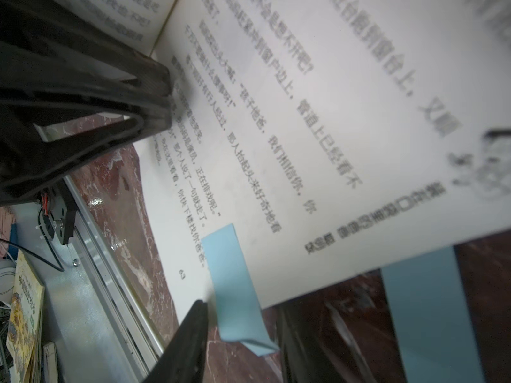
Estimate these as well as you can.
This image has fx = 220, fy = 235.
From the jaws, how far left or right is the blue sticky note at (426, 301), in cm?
5.9 to the right

